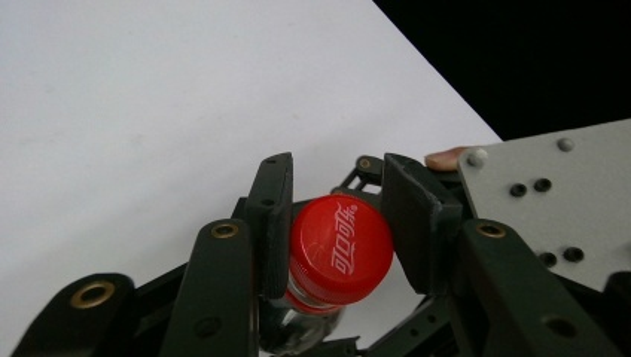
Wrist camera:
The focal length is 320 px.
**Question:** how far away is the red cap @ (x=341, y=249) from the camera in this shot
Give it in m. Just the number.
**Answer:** 0.088

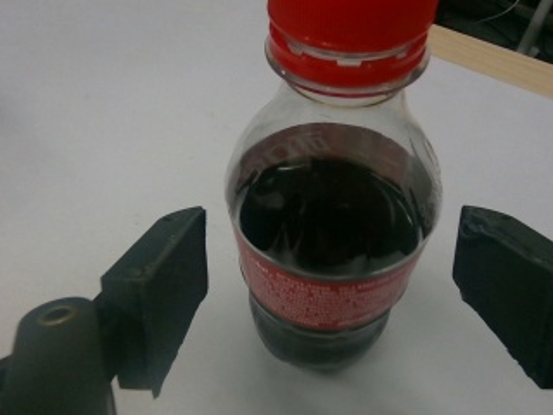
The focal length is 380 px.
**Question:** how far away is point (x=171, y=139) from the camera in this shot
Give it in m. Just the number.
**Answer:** 0.282

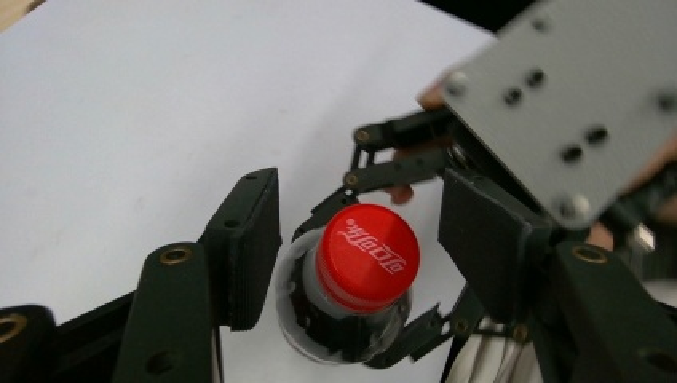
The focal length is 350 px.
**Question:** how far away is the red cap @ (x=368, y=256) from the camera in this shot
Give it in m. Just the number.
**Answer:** 0.099

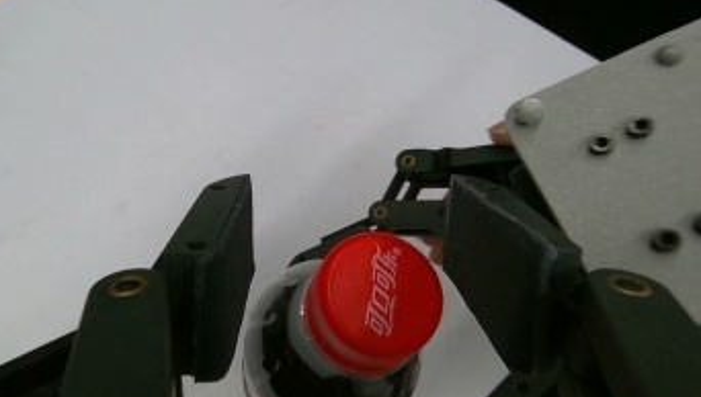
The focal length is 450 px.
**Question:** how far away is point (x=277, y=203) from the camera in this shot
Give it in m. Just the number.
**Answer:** 0.309

